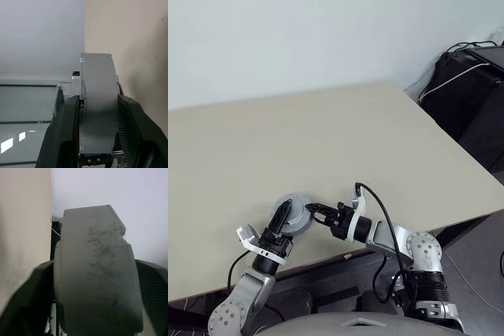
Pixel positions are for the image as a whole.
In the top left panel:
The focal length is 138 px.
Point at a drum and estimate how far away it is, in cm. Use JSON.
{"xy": [98, 98], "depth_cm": 8.7}
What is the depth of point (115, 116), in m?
0.09
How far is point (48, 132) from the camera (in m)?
0.07
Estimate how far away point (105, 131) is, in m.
0.09
